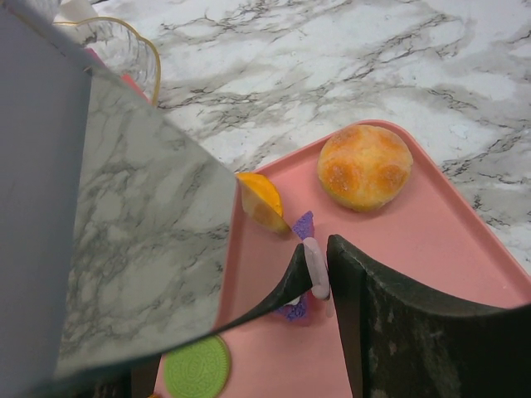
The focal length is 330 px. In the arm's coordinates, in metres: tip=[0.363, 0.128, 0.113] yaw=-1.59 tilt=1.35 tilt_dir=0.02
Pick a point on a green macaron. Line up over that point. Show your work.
Green macaron: pixel (195, 366)
Spot straight below the gripper: (284, 288)
Gap right in the picture: about -0.060 m
Gap up in the picture: about -0.050 m
Picture right, in the arm's axes = (cos(yaw), sin(yaw)) = (cos(-1.59), sin(-1.59)) = (-0.019, -1.000)
Picture up, in the arm's axes = (-sin(yaw), cos(yaw)) = (1.000, -0.019)
Move = gap right * picture right + gap up * picture up = -0.060 * (-0.019, -1.000) + (-0.050) * (1.000, -0.019) = (-0.049, 0.061) m
Target = tip + move = (0.363, 0.128) + (-0.049, 0.061) = (0.314, 0.189) m
Length of the move = sqrt((-0.049)^2 + 0.061^2) = 0.078 m
Lined up to begin with (within 0.02 m)? 0.078 >= 0.02, so no
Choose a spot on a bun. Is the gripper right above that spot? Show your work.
Bun: pixel (365, 166)
Spot straight below the gripper: (284, 288)
Gap right in the picture: about 0.064 m
Gap up in the picture: about 0.071 m
Picture right, in the arm's axes = (cos(yaw), sin(yaw)) = (cos(-1.59), sin(-1.59)) = (-0.019, -1.000)
Picture up, in the arm's axes = (-sin(yaw), cos(yaw)) = (1.000, -0.019)
Move = gap right * picture right + gap up * picture up = 0.064 * (-0.019, -1.000) + 0.071 * (1.000, -0.019) = (0.070, -0.065) m
Target = tip + move = (0.363, 0.128) + (0.070, -0.065) = (0.433, 0.063) m
Length of the move = sqrt(0.070^2 + (-0.065)^2) = 0.096 m
Lined up (within 0.02 m)? 0.096 >= 0.02, so no
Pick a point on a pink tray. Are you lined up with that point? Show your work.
Pink tray: pixel (431, 240)
Spot straight below the gripper: (284, 288)
Gap right in the picture: about 0.106 m
Gap up in the picture: about 0.028 m
Picture right, in the arm's axes = (cos(yaw), sin(yaw)) = (cos(-1.59), sin(-1.59)) = (-0.019, -1.000)
Picture up, in the arm's axes = (-sin(yaw), cos(yaw)) = (1.000, -0.019)
Move = gap right * picture right + gap up * picture up = 0.106 * (-0.019, -1.000) + 0.028 * (1.000, -0.019) = (0.026, -0.107) m
Target = tip + move = (0.363, 0.128) + (0.026, -0.107) = (0.389, 0.021) m
Length of the move = sqrt(0.026^2 + (-0.107)^2) = 0.110 m
Lined up (within 0.02 m)? 0.110 >= 0.02, so no
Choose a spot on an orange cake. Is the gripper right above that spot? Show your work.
Orange cake: pixel (268, 192)
Spot straight below the gripper: (284, 288)
Gap right in the picture: about -0.005 m
Gap up in the picture: about 0.062 m
Picture right, in the arm's axes = (cos(yaw), sin(yaw)) = (cos(-1.59), sin(-1.59)) = (-0.019, -1.000)
Picture up, in the arm's axes = (-sin(yaw), cos(yaw)) = (1.000, -0.019)
Move = gap right * picture right + gap up * picture up = -0.005 * (-0.019, -1.000) + 0.062 * (1.000, -0.019) = (0.062, 0.004) m
Target = tip + move = (0.363, 0.128) + (0.062, 0.004) = (0.425, 0.132) m
Length of the move = sqrt(0.062^2 + 0.004^2) = 0.062 m
Lined up (within 0.02 m)? 0.062 >= 0.02, so no
